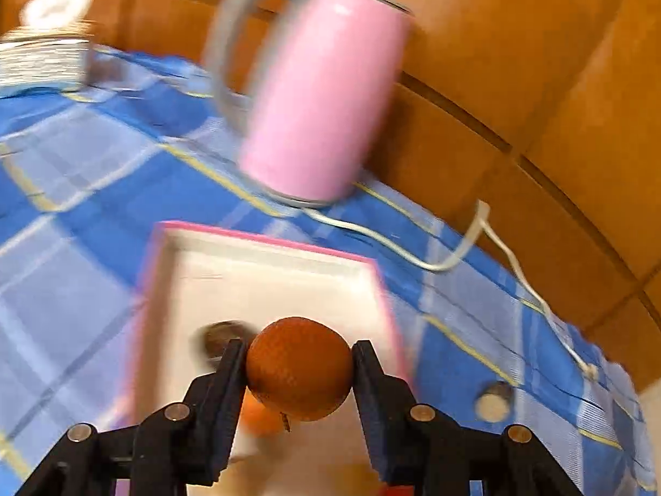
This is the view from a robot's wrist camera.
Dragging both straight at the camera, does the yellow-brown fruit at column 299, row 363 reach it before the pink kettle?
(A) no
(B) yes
(B) yes
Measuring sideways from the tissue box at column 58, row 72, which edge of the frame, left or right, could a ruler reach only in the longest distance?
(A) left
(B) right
(B) right
